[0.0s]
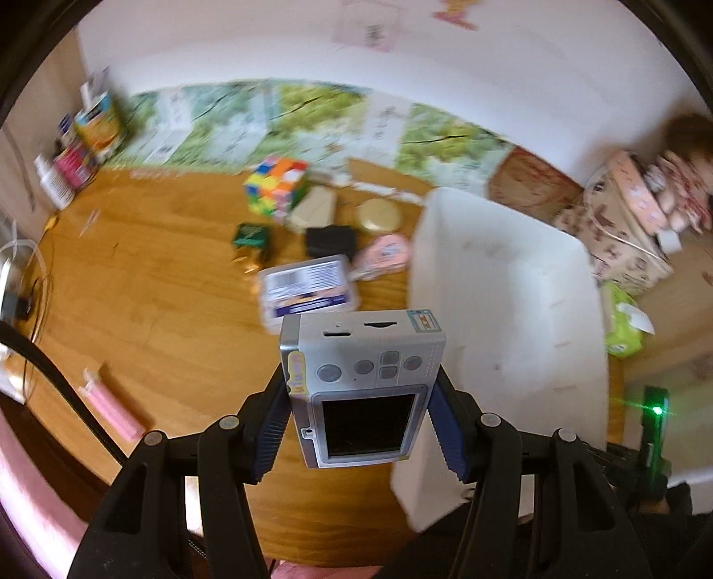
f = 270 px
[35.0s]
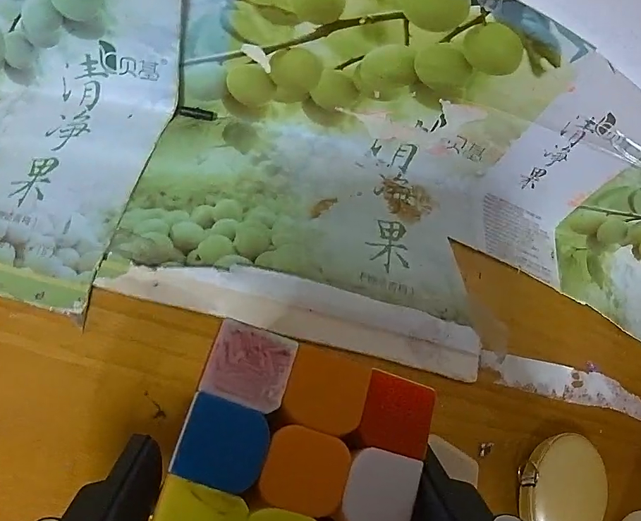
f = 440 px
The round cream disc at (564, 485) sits 14.1cm from the camera.
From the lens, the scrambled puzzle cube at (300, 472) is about 8.1cm away.
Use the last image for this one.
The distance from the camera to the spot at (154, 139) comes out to 17.9cm.
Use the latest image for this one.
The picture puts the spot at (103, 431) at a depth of 11.8cm.
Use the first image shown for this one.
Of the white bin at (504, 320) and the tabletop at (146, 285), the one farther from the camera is the white bin.
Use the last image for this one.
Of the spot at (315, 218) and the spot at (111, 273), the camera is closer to the spot at (111, 273).
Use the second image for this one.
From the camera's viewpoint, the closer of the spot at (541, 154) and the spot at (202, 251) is the spot at (202, 251).
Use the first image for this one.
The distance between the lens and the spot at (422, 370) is 9.6cm.
